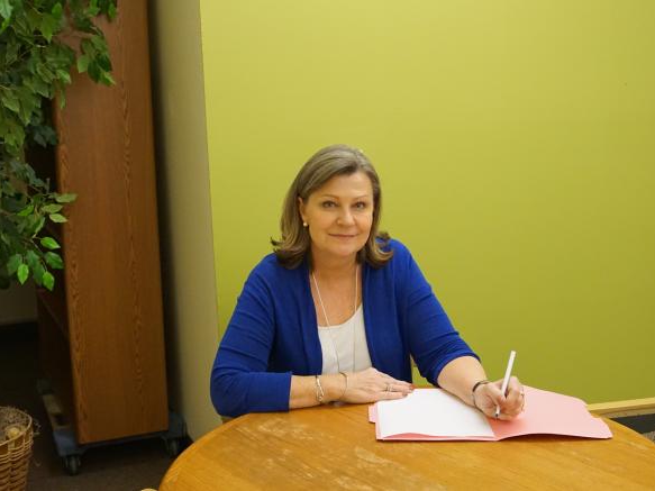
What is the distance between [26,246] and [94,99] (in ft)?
1.91

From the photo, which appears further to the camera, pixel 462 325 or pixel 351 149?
pixel 462 325

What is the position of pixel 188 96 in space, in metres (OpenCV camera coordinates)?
(-0.48, -0.52, 2.63)

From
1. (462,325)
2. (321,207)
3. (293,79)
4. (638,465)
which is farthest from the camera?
(462,325)

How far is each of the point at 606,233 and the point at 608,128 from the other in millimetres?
440

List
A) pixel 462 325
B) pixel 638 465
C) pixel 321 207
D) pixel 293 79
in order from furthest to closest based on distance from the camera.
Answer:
pixel 462 325 → pixel 293 79 → pixel 321 207 → pixel 638 465

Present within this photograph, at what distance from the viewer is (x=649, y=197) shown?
3248mm

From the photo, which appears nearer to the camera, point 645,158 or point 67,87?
point 67,87

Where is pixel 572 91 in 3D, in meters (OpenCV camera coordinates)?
(0.98, -0.61, 3.01)

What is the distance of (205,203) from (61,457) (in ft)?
4.18

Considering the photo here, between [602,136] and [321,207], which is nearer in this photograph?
[321,207]

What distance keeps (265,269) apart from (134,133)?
43.5 inches

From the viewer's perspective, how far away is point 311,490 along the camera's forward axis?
1355mm

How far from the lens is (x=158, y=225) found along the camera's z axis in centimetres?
315

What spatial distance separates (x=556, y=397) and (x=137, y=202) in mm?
1763

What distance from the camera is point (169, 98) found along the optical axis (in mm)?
2867

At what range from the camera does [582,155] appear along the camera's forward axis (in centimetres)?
308

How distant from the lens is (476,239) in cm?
295

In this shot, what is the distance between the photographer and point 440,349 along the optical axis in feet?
6.42

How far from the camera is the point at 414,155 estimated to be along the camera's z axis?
277 cm

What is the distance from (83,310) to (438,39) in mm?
1641

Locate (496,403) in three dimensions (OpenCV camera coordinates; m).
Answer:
(0.36, 0.34, 1.62)

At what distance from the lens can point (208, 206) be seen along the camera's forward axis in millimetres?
2530
